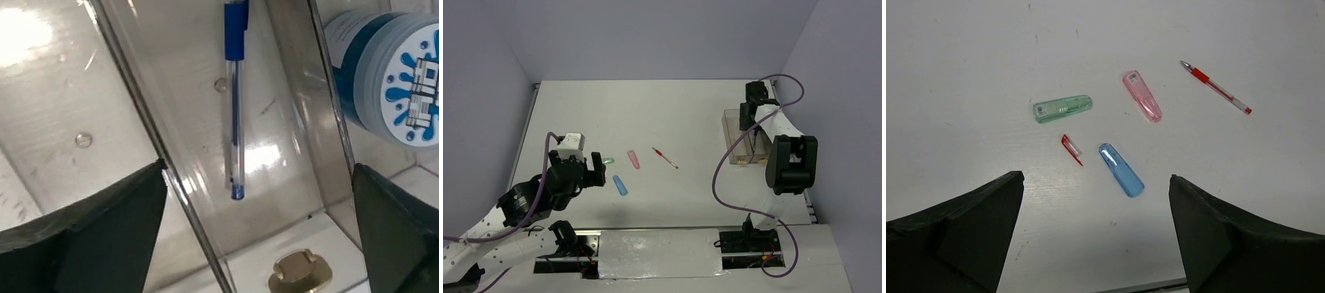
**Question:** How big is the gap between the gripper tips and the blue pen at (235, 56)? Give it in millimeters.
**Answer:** 87

